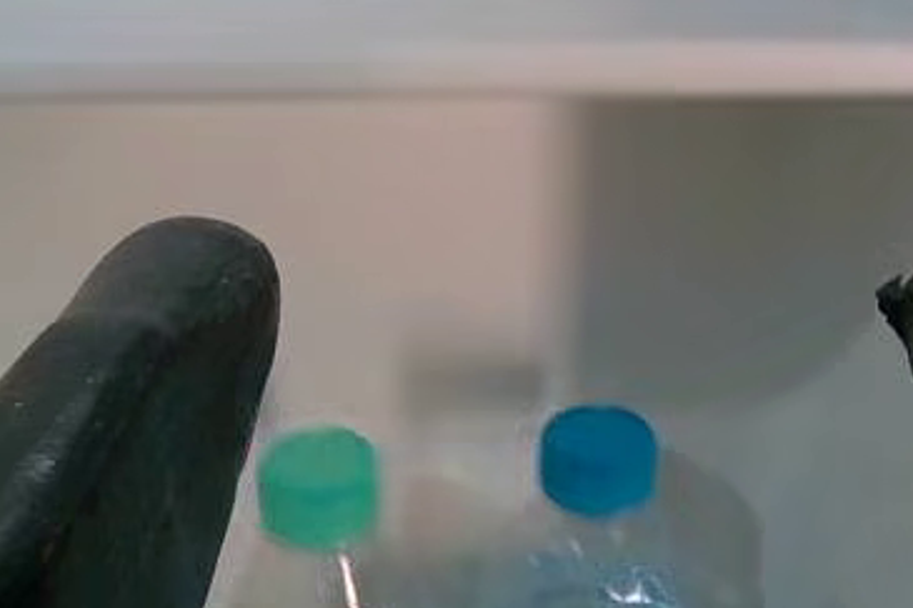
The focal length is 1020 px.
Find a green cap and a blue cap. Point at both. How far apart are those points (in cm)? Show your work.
Green cap: pixel (318, 474), depth ≈ 25.2 cm
Blue cap: pixel (596, 454), depth ≈ 23.6 cm
Offset in the image plane ≈ 6.8 cm
Depth offset = 25.2 − 23.6 = 1.6 cm
Total distance = √(offset in the image plane² + depth offset²) = √(6.8² + 1.6²) = 7.0 cm
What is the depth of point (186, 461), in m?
0.08
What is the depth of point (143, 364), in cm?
7.0
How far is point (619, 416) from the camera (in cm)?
24.4
